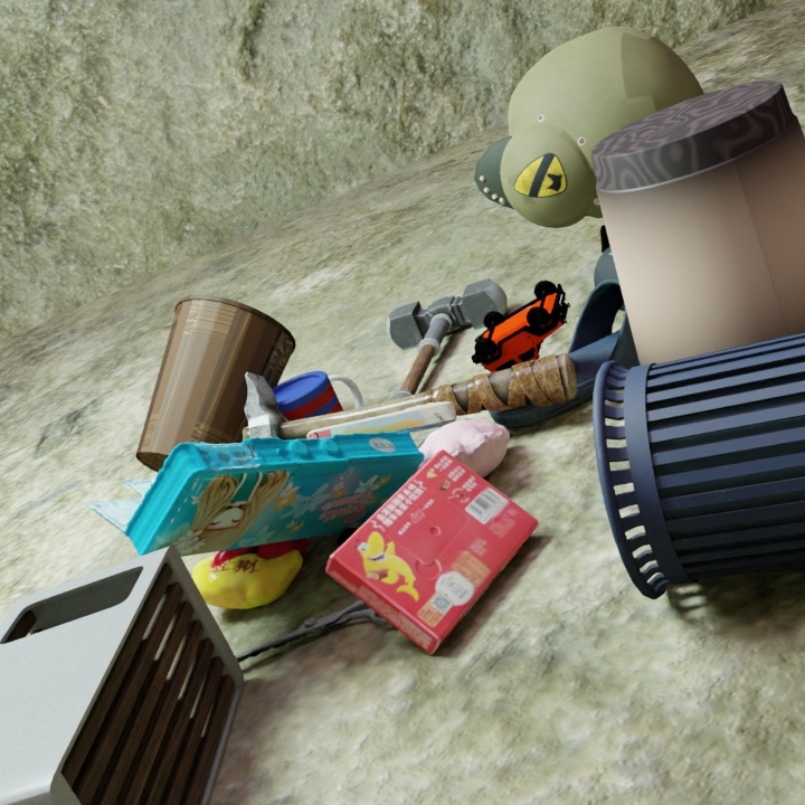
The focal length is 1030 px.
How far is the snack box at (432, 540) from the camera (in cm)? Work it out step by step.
Opposite edges: (485, 480), (375, 612)
Physical span ≈ 11.6 cm
Apparent span = √((485 − 375)² + (612 − 480)²) = 172 px
Distance from the camera = focal length × physical span / apparent span = 1030 × 11.6 / 172 = 69.5 cm
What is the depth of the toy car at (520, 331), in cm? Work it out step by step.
Opposite edges: (471, 360), (567, 302)
Physical span ≈ 9.9 cm
Apparent span = √((567 − 471)² + (360 − 302)²) = 112 px
Distance from the camera = focal length × physical span / apparent span = 1030 × 9.9 / 112 = 91.0 cm
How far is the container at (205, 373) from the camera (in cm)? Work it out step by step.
Opposite edges: (203, 297), (156, 470)
Physical span ≈ 18.6 cm
Apparent span = √((203 − 156)² + (470 − 297)²) = 179 px
Distance from the camera = focal length × physical span / apparent span = 1030 × 18.6 / 179 = 107.0 cm
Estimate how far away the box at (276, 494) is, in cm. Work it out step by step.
Opposite edges: (89, 505), (421, 462)
Physical span ≈ 25.2 cm
Apparent span = √((421 − 89)² + (505 − 462)²) = 335 px
Distance from the camera = focal length × physical span / apparent span = 1030 × 25.2 / 335 = 77.5 cm
